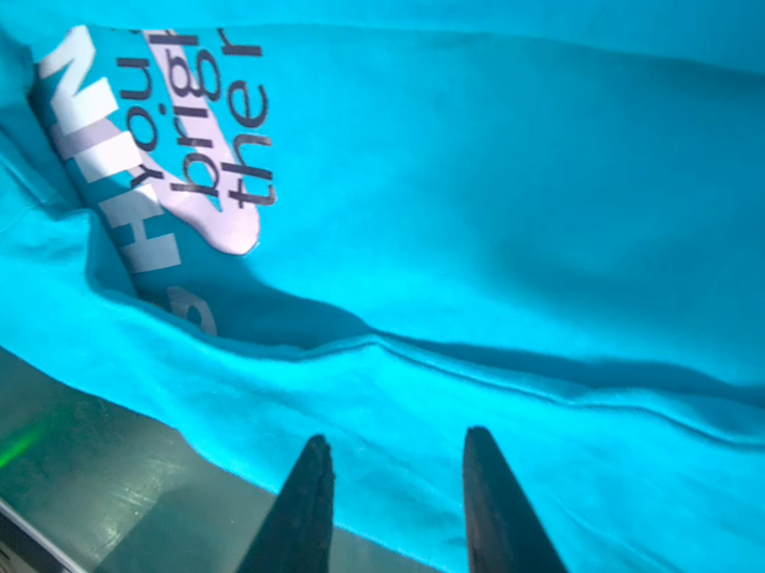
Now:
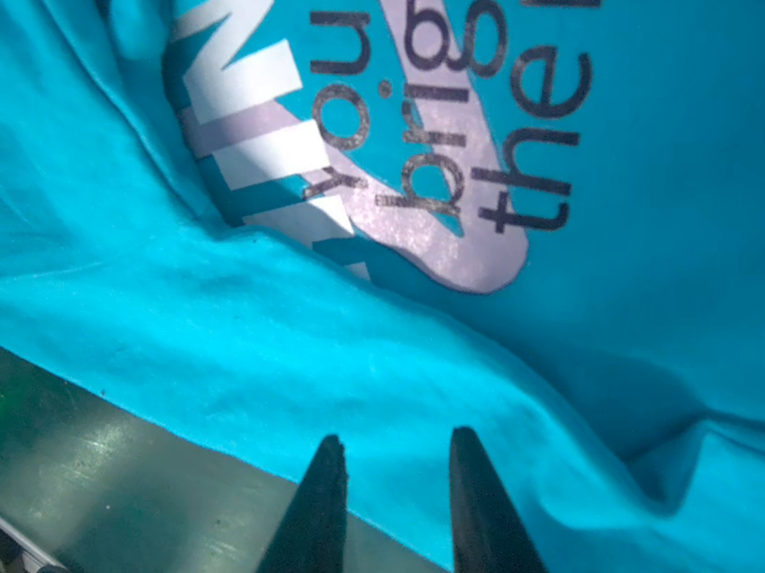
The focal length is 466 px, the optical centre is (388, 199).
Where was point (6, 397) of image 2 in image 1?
[48, 412]
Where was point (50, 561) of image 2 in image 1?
out of view
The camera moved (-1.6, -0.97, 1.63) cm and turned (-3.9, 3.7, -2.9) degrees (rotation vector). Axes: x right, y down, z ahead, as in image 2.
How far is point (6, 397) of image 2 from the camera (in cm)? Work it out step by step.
Match in image 1: (48, 412)
Lens distortion: small, but non-square pixels can throw off triangulation
Depth by eye ≈ 21.7 cm
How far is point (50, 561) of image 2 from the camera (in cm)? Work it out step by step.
Match in image 1: out of view, so can't triangulate
Depth by eye ≈ 27.8 cm
